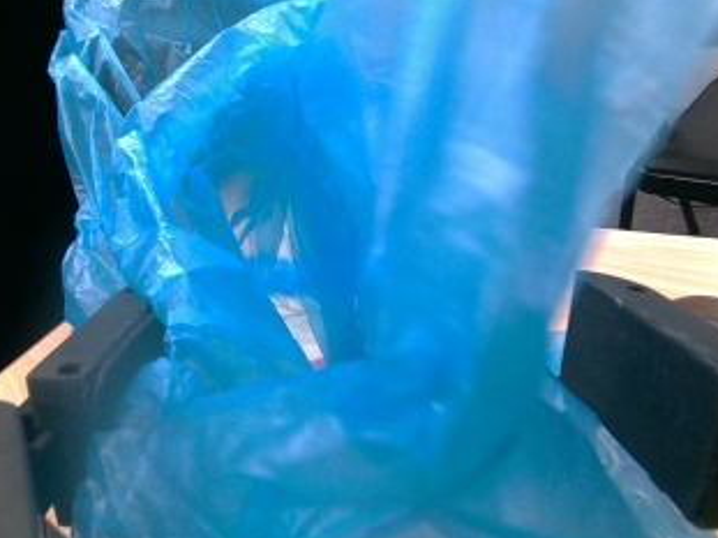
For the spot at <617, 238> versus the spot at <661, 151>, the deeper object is the spot at <661, 151>.
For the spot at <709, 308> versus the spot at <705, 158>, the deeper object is the spot at <705, 158>.
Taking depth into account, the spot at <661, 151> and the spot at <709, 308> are 65 cm apart.
